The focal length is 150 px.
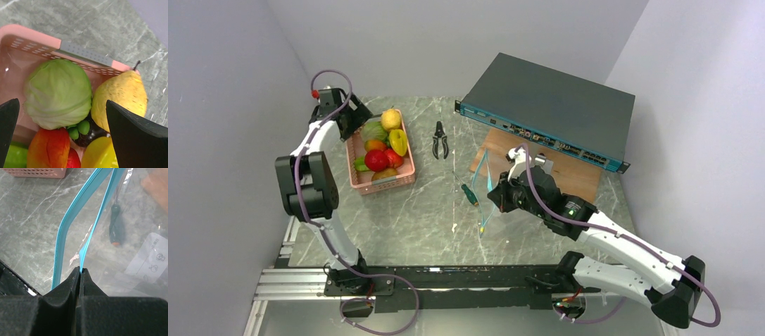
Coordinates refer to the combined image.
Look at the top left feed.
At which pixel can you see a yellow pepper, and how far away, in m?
[98, 154], 0.207 m

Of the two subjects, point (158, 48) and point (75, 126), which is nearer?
point (75, 126)

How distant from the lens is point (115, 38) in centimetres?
31.7

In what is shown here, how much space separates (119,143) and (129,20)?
0.29 metres

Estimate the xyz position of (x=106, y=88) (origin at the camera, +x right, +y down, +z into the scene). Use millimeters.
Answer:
(28, 6, 199)

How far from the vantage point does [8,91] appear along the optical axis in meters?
0.21

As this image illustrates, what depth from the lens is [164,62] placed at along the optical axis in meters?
0.41

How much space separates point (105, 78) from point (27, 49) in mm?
161

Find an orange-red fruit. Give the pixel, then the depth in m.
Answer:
[49, 148], 0.171 m

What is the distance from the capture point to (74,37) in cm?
26.7

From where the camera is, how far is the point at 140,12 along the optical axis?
336mm

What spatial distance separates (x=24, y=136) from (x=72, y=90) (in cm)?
12.8

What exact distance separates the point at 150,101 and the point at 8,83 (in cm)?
34.4

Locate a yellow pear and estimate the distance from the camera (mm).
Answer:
[123, 94], 190 mm

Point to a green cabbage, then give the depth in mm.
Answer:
(58, 91), 174 mm

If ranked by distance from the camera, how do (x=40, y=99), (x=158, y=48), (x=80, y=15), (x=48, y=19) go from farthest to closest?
(x=158, y=48)
(x=80, y=15)
(x=48, y=19)
(x=40, y=99)

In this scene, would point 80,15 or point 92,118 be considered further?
point 80,15

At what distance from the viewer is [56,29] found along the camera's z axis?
0.25 m

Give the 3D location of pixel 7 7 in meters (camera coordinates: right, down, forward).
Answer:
(-0.109, -0.109, 0.203)

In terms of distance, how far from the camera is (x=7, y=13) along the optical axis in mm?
204

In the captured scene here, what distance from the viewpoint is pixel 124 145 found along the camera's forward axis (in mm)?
102
